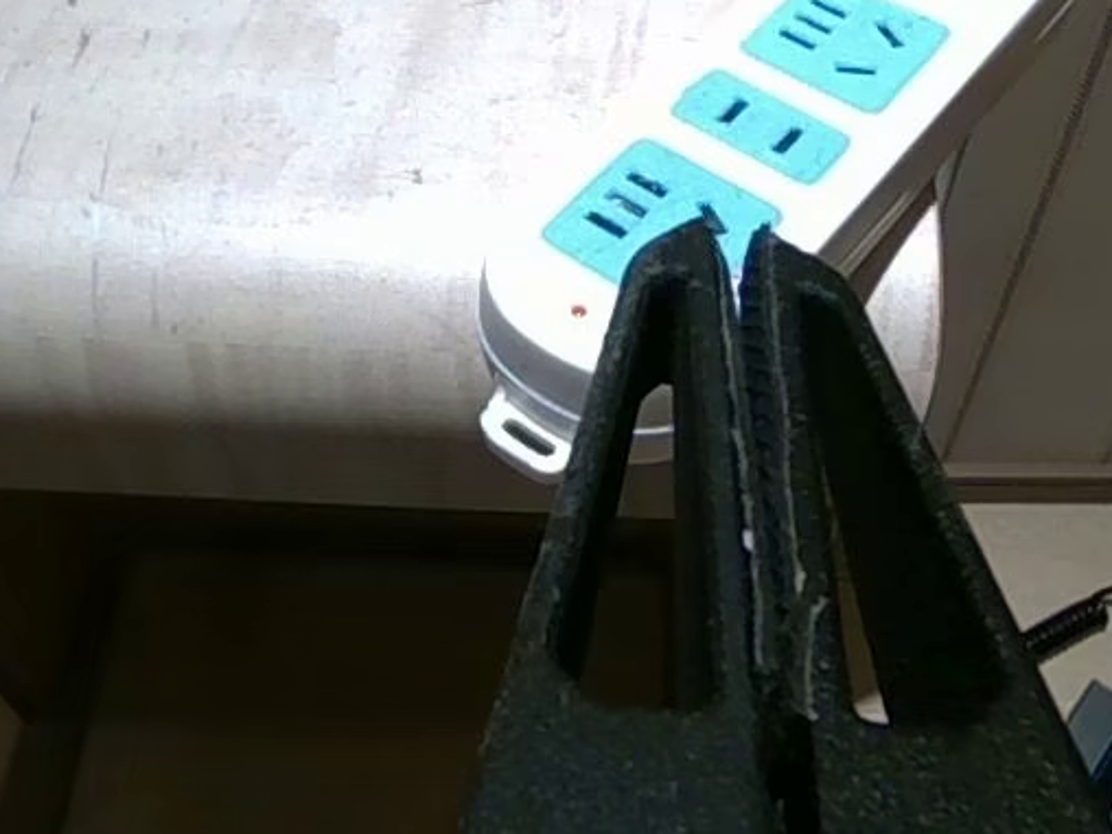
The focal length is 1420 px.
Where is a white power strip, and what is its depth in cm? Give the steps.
Location: (782, 132)
Edges: (670, 58), (851, 266)
Apparent span = √((851 - 670)² + (266 - 58)²) = 276 px
Actual span ≈ 5.6 cm
Depth = focal length × actual span / apparent span = 1420 × 5.6 / 276 = 28.8 cm
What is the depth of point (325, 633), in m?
1.02
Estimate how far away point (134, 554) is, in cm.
105.2
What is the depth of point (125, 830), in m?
0.94
